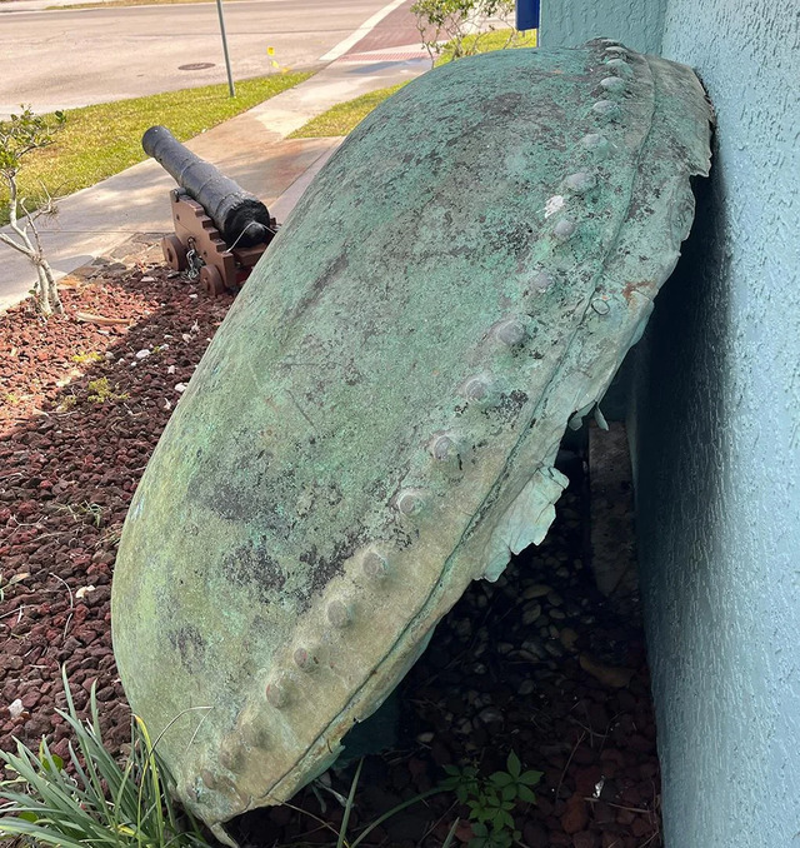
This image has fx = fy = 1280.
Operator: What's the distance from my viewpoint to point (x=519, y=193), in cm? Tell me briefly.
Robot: 297 cm from the camera.
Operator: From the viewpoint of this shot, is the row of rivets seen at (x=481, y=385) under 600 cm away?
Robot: Yes.
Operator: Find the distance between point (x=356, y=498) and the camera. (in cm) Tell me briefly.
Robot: Approximately 289 cm.
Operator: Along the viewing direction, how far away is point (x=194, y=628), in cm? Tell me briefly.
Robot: It's roughly 304 cm from the lens.
